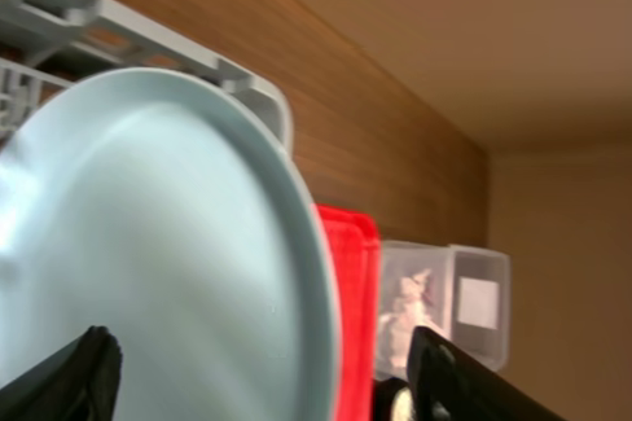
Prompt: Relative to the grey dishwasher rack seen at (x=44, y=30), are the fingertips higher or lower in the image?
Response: Lower

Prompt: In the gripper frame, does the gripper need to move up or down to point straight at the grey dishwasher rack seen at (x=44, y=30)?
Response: up

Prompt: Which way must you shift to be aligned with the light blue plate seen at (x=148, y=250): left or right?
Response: left

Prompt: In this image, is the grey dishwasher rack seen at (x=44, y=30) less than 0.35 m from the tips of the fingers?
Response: Yes

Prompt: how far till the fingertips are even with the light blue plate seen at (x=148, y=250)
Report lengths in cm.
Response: 6.3

